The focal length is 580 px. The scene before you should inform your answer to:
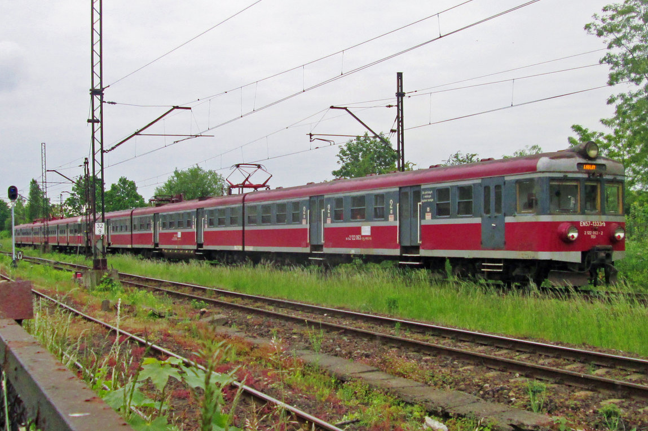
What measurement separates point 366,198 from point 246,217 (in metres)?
7.24

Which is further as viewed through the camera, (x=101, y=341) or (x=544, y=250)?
(x=544, y=250)

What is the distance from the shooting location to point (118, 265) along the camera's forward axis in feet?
91.3

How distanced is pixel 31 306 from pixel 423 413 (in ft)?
13.2

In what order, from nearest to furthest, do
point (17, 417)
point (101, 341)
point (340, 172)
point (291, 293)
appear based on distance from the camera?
point (17, 417)
point (101, 341)
point (291, 293)
point (340, 172)

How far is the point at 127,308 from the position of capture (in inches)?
538

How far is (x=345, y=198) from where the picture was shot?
1826 centimetres

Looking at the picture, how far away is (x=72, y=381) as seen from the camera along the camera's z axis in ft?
6.29

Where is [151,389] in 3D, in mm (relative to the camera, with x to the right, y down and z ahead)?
(-1938, 1963, 6513)

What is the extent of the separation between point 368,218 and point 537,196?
220 inches

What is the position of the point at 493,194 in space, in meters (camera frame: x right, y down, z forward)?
(4.05, -0.50, 13.83)

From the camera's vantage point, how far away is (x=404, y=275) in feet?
52.5

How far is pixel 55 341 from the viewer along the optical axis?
5798mm

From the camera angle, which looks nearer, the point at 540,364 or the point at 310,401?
the point at 310,401

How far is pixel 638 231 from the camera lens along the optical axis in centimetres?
2261

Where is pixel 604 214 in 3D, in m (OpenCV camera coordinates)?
(6.63, -0.01, 13.71)

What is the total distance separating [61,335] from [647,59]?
3053 centimetres

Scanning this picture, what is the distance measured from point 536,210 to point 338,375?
768 centimetres

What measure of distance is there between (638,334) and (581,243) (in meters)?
4.45

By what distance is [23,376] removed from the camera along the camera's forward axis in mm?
2127

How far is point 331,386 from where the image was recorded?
23.1ft

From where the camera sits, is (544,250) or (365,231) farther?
(365,231)

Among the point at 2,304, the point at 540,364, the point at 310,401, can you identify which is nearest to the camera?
the point at 2,304
